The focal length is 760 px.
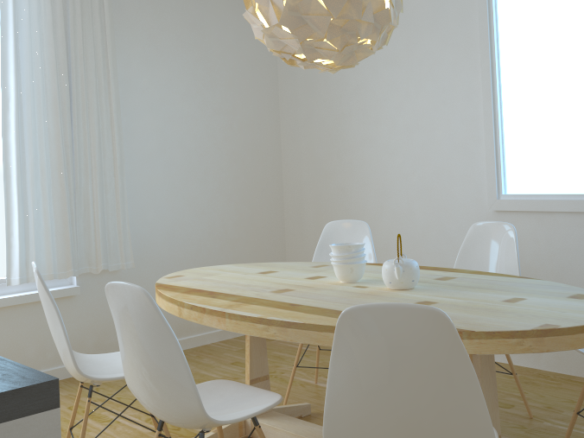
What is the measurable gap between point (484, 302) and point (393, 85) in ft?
8.64

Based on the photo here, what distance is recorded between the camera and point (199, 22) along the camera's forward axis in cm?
533

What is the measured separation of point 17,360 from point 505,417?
2.75 meters

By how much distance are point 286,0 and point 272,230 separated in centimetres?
325

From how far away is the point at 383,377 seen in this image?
1.82m

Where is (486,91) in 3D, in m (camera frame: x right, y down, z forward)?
(1.14, -0.75, 4.38)

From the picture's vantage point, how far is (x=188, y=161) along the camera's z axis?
17.4 ft

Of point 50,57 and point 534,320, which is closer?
point 534,320

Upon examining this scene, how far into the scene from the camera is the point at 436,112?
4.73m

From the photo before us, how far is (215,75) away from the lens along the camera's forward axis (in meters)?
5.44

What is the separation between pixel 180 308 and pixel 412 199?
2340 mm

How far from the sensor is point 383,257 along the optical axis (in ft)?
17.0

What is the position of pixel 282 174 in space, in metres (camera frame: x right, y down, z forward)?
(-0.07, -0.35, 5.88)

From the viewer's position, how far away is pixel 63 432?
3.81 meters

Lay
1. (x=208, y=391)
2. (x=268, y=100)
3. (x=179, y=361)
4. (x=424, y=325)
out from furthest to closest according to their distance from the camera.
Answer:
(x=268, y=100) > (x=208, y=391) > (x=179, y=361) > (x=424, y=325)

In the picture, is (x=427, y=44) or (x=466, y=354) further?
(x=427, y=44)

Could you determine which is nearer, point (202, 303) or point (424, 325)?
point (424, 325)

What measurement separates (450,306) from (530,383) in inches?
71.0

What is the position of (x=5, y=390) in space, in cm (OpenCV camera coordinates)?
(-38, 22, 105)

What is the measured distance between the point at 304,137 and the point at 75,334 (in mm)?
2096

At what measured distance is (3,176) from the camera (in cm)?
445

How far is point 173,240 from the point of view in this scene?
207 inches

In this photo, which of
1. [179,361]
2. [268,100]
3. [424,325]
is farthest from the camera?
[268,100]
